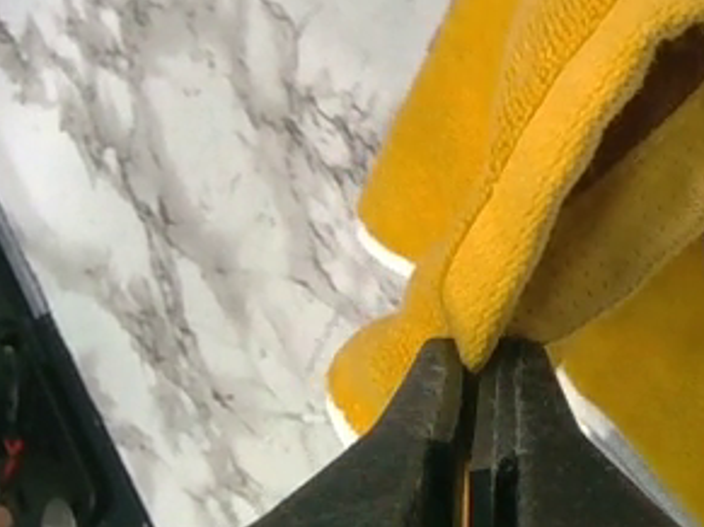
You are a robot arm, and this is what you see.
Between pixel <158, 494> and pixel <584, 262>, the one closer to the camera is pixel <584, 262>.
The distance from the camera to pixel <18, 308> is 568 millimetres.
In camera coordinates, pixel <156, 443> has a depth of 477 millimetres.
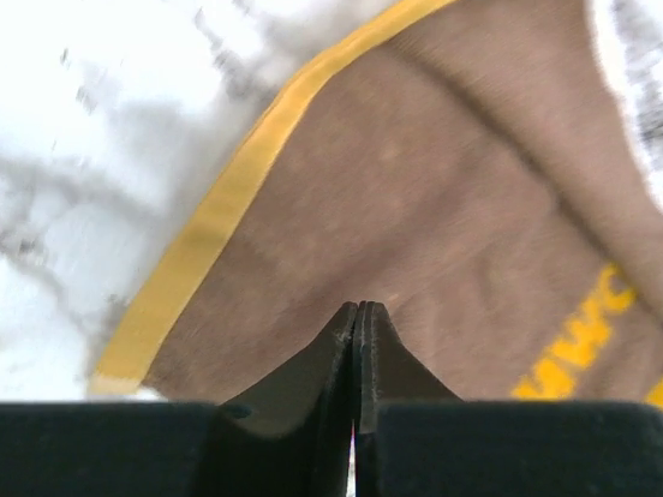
Between pixel <297, 27> and pixel <641, 159>, the one closer to the camera is pixel <297, 27>.
The distance from the camera to pixel <557, 165> is 210 millimetres.
In camera coordinates, pixel <321, 313> has a depth of 202 millimetres.
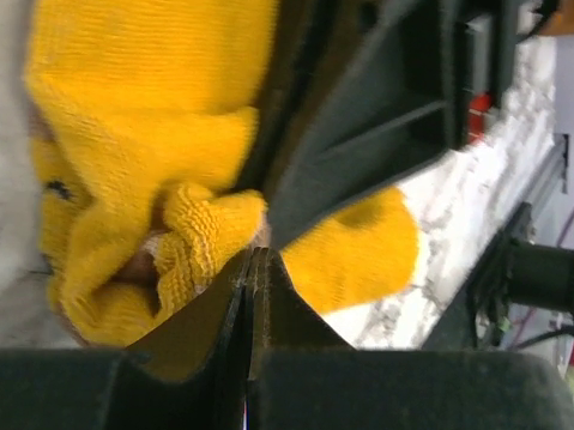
Between pixel <181, 171> and pixel <60, 18>, the one closer to the camera is pixel <60, 18>.
The distance from the camera to pixel <189, 78> is 149 millimetres.
In camera coordinates, pixel <327, 135> has a depth of 164 millimetres.
